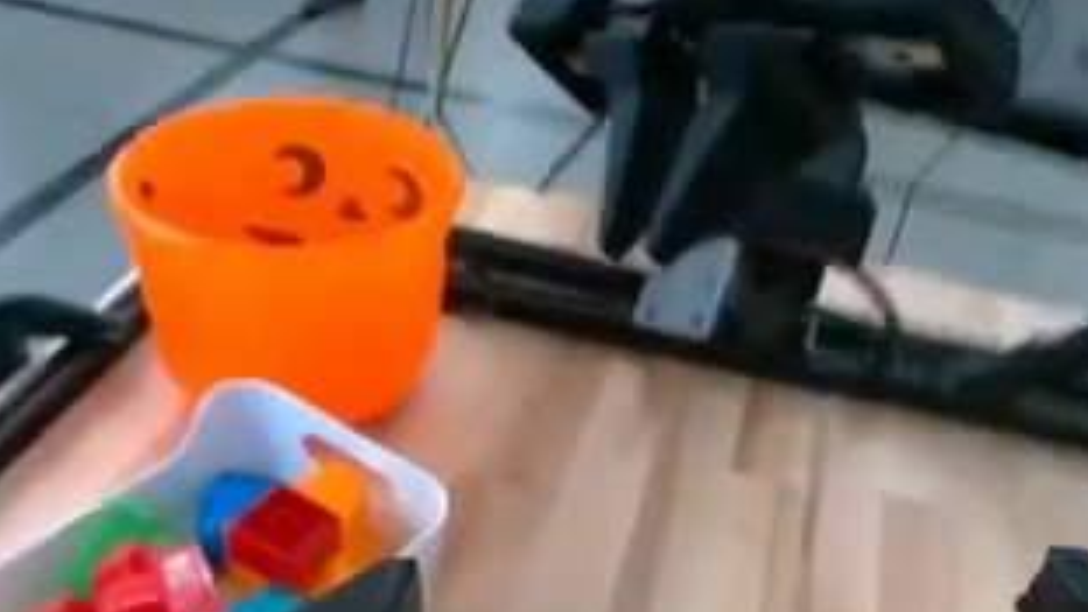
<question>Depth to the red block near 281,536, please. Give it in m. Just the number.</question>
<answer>0.447</answer>
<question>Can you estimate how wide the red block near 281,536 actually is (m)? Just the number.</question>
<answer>0.039</answer>
